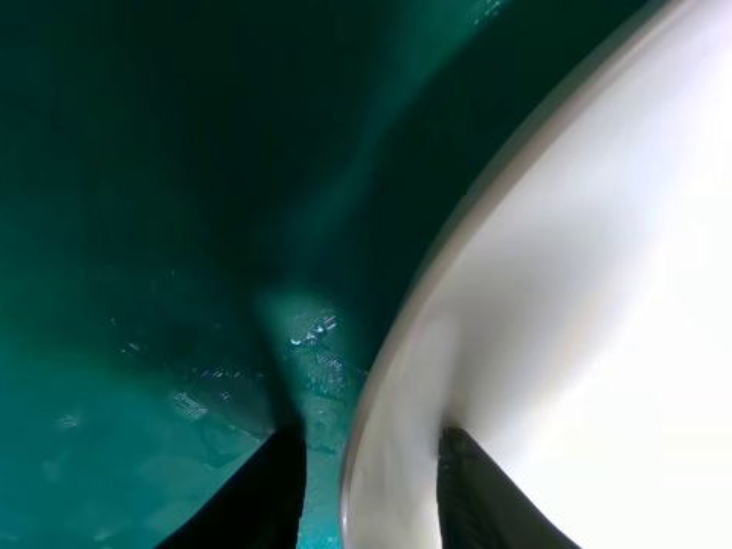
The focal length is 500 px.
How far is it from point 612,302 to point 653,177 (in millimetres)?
25

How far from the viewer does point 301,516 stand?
0.096m

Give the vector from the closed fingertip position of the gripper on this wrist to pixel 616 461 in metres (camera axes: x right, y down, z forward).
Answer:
(0.060, 0.011, 0.023)

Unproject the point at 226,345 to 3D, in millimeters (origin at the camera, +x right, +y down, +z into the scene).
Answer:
(-23, 12, 82)

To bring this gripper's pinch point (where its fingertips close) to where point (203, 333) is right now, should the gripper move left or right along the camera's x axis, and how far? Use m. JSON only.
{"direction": "left", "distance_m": 0.026}

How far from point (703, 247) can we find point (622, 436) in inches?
1.93

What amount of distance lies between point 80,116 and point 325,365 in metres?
0.052

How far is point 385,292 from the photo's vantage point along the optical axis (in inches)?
3.24

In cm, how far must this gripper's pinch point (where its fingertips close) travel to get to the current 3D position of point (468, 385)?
2.3

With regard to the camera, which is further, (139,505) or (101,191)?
(139,505)

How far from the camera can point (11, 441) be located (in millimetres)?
87

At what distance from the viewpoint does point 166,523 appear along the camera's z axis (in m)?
0.103

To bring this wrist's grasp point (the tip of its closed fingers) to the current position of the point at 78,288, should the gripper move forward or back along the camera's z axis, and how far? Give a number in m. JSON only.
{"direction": "back", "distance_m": 0.021}

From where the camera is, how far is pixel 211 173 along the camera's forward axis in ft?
0.222

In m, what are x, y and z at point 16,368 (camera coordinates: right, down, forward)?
(-0.056, 0.015, 0.079)

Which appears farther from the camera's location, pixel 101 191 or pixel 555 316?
pixel 555 316

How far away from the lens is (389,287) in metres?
0.082

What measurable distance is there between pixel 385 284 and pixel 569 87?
1.60 inches

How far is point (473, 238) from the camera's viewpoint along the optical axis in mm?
81

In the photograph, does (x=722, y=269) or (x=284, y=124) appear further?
(x=722, y=269)

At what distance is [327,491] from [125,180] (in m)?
0.073

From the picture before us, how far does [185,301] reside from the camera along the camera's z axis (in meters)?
0.077

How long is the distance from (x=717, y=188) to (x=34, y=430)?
0.126m

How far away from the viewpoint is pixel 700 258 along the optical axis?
0.301 ft

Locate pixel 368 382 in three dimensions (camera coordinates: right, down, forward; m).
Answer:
(0.000, 0.020, 0.090)
